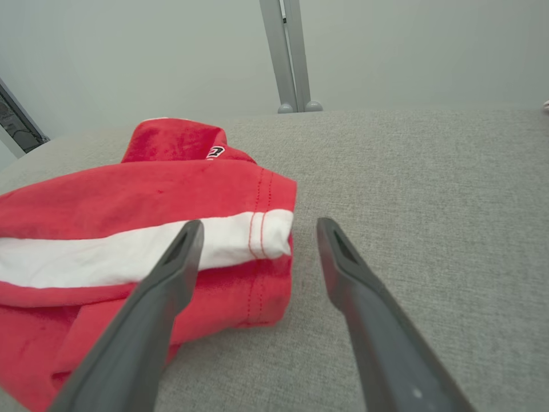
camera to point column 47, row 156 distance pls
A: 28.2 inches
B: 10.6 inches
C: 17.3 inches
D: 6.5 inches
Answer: C
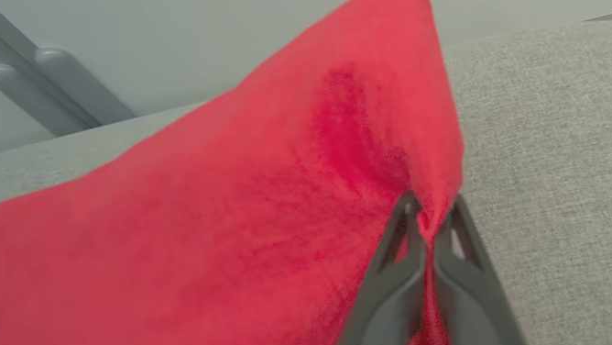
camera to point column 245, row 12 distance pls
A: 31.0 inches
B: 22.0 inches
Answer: B
